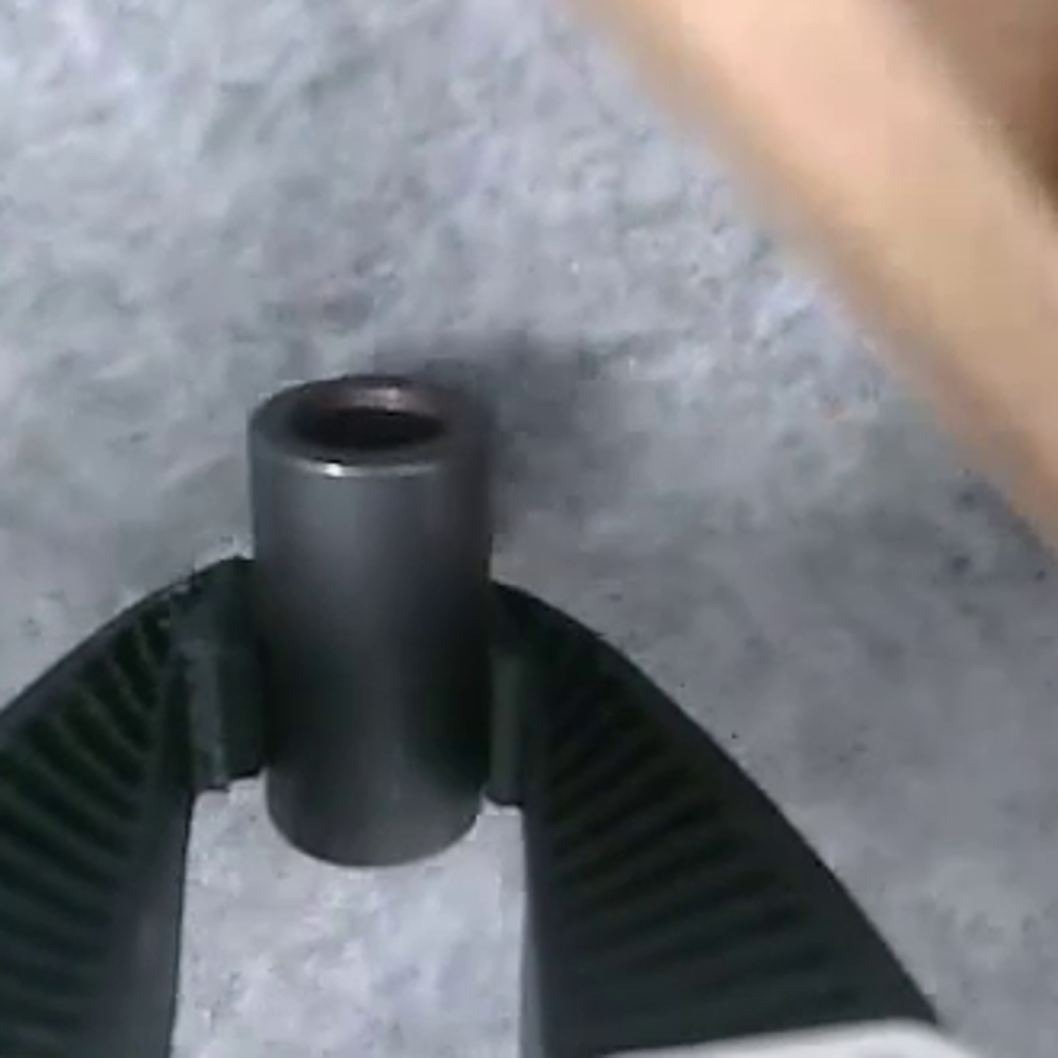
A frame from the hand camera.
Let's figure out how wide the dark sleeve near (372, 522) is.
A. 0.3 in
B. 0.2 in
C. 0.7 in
C
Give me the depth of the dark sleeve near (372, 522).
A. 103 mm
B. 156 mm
A
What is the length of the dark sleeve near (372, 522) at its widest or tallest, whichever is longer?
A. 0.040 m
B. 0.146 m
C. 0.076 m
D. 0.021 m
A
